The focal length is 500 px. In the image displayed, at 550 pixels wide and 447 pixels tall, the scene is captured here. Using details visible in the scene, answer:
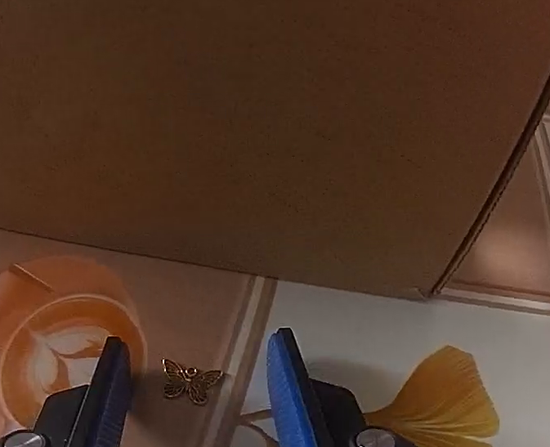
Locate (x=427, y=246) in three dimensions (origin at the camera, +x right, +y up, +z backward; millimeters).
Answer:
(39, -6, -125)

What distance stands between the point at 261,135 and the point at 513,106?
5.2 cm

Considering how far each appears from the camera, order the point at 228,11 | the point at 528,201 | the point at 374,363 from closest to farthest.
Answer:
the point at 228,11, the point at 374,363, the point at 528,201

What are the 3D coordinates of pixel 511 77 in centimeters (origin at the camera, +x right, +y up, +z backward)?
(4.4, 2.6, -8.3)

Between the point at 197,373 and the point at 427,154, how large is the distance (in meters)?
0.079

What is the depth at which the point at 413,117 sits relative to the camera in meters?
0.094

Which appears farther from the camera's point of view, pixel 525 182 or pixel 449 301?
pixel 525 182

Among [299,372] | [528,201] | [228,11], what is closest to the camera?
[228,11]

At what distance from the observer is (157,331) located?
135 mm

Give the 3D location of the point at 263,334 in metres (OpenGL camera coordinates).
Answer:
(-0.003, -0.030, -0.136)

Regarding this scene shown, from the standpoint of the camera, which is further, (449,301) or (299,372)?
(449,301)

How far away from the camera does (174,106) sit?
0.099m

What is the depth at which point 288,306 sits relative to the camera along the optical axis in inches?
5.57

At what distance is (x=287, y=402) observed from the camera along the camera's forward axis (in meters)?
0.103

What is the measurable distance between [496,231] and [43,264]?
149 mm

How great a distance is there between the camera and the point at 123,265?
146 mm

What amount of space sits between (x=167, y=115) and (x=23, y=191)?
0.059m

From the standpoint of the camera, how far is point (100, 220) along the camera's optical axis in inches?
5.37

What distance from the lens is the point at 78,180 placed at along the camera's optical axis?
0.122 metres

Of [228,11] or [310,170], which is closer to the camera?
[228,11]

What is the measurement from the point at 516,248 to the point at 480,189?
0.063 meters

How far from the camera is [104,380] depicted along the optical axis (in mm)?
99

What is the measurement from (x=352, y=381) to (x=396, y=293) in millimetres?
29
